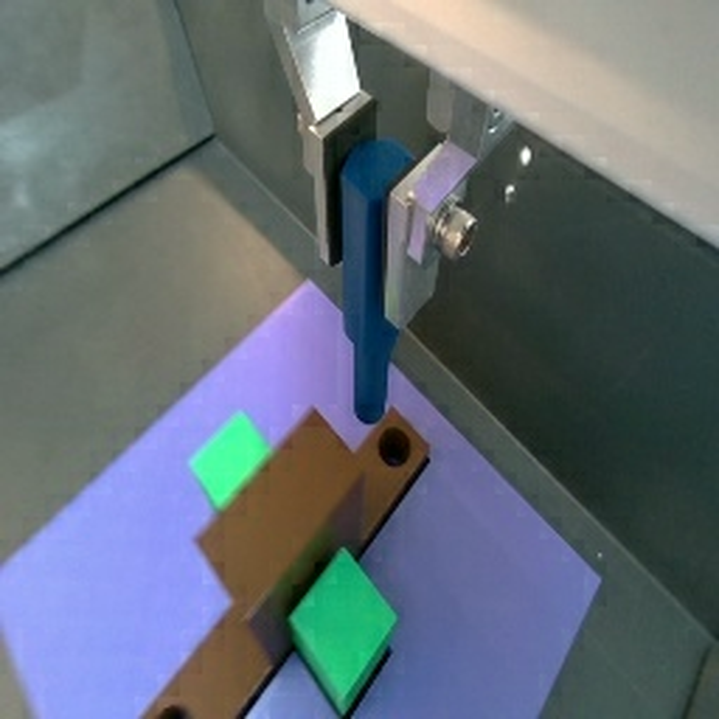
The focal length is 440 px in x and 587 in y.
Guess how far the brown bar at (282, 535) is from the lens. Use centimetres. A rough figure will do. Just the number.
16
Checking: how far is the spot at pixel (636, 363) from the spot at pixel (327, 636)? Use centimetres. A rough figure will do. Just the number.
21
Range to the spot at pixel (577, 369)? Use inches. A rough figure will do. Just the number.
11
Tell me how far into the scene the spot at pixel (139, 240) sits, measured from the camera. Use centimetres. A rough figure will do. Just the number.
41
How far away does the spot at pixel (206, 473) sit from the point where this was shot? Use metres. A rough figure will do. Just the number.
0.20
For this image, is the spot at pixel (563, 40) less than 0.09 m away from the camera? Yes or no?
Yes
